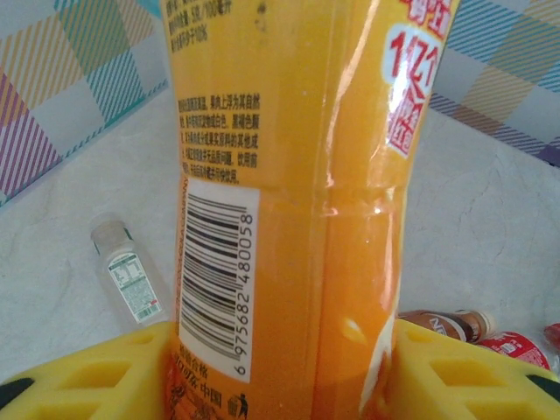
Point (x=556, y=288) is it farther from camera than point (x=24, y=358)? Yes.
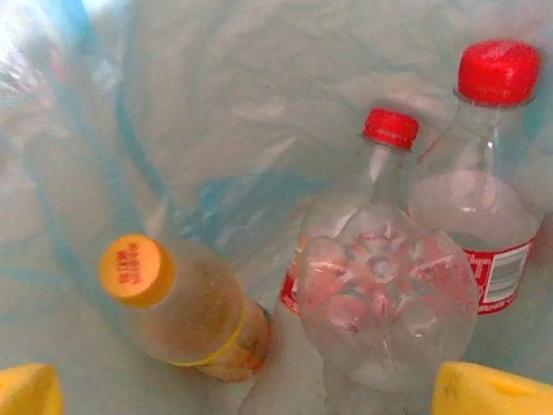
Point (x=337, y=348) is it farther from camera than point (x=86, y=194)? No.
